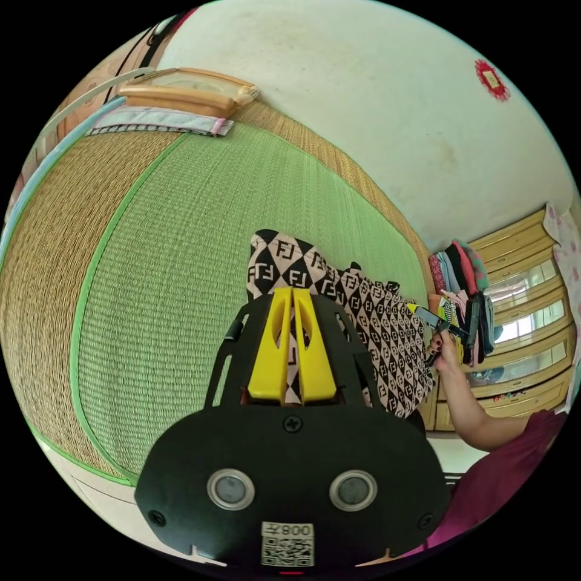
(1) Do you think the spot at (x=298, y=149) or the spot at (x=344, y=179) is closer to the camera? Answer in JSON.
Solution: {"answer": "spot at (x=298, y=149)"}
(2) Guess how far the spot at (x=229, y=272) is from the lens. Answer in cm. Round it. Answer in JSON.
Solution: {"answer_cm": 24}
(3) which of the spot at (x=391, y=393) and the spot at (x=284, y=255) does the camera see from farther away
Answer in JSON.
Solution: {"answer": "spot at (x=391, y=393)"}
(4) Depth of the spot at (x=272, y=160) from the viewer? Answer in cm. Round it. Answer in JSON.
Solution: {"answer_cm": 37}
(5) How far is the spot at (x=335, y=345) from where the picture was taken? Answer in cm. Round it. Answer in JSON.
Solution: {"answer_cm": 8}
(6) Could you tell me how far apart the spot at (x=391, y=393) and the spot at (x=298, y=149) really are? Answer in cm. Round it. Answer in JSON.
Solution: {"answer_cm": 76}
